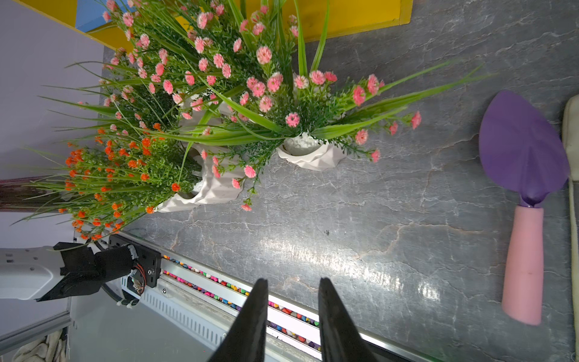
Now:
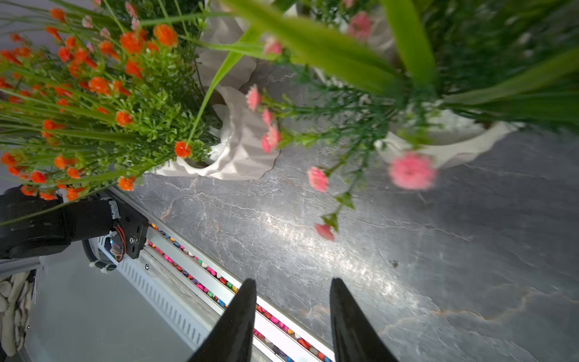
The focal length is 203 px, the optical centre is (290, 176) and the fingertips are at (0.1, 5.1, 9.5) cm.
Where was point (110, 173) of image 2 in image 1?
[138, 211]
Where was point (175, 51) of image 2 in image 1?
[166, 137]
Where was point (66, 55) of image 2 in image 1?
[109, 151]
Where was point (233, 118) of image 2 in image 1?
[206, 162]
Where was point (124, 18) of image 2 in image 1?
[135, 123]
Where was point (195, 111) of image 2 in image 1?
[181, 163]
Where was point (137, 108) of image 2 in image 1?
[150, 170]
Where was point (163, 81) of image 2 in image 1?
[161, 153]
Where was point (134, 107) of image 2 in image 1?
[148, 170]
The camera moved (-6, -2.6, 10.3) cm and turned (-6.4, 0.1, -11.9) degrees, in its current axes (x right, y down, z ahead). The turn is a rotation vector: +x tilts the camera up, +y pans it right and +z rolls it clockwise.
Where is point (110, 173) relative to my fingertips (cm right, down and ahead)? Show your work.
Same point in image 1: (138, 211)
Lens distortion: small
With the camera's turn undone = (138, 211) rotated by (6.4, -0.1, 11.9) degrees = (136, 156)
Shift in x = 136 − 110 = 26 px
Pixels from centre = 136 − 290 = -154 px
Depth = (focal length × move right − pixels from centre × move ahead) / shift = (203 × (-6) − (-154) × 10.3) / 26 = (-1218 − (-1586.2)) / 26 = 368.2 / 26 = 14.2 cm
Right of the camera ≈ -12.7 cm
Down from the camera ≈ -0.1 cm
From the fingertips = (right, down, depth) − fingertips = (-12.7, -0.1, 14.2) − (0.1, 5.1, 9.5) = (-12.8, -5.2, 4.7) cm
Between the fingers? no
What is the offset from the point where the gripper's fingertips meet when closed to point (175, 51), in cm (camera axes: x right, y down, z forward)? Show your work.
Same point in image 1: (166, 137)
Lens distortion: small, but non-square pixels can throw off triangulation
Depth by eye ≈ 11.1 cm
Right of the camera ≈ -6.3 cm
Down from the camera ≈ -6.3 cm
From the fingertips = (right, down, depth) − fingertips = (-6.3, -6.3, 11.1) − (0.1, 5.1, 9.5) = (-6.4, -11.4, 1.6) cm
Between the fingers? no
